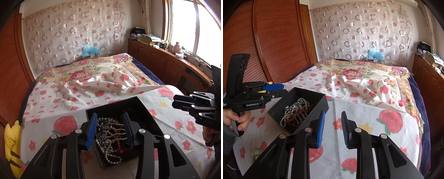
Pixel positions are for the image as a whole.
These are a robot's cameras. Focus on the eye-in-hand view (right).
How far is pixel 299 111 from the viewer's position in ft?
0.77

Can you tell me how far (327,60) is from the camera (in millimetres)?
1337

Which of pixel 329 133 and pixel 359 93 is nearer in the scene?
pixel 329 133

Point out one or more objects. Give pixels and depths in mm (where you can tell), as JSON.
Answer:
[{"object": "wooden door", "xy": [278, 41], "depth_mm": 711}, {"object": "bed", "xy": [368, 117], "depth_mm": 202}, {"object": "box", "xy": [319, 99]}]

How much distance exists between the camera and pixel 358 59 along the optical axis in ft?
6.02

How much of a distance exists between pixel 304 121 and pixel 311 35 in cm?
228.6

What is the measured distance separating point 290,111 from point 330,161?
0.606 ft

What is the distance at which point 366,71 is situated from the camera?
3.235ft

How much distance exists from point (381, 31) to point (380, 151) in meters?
1.97

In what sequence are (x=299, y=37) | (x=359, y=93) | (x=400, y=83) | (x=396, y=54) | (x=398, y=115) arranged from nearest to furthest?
(x=398, y=115)
(x=359, y=93)
(x=400, y=83)
(x=299, y=37)
(x=396, y=54)

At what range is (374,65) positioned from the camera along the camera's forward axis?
1.05 meters

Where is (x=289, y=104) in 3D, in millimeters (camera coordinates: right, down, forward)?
(-144, 37, 255)

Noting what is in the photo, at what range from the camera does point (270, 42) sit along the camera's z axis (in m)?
0.62

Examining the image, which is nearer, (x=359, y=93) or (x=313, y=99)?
(x=313, y=99)

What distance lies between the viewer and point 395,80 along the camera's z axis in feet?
2.53

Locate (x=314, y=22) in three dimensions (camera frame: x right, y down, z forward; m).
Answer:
(-0.480, -1.802, 1.566)

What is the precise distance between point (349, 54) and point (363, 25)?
2.595 feet

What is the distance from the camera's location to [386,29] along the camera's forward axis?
42.91 inches
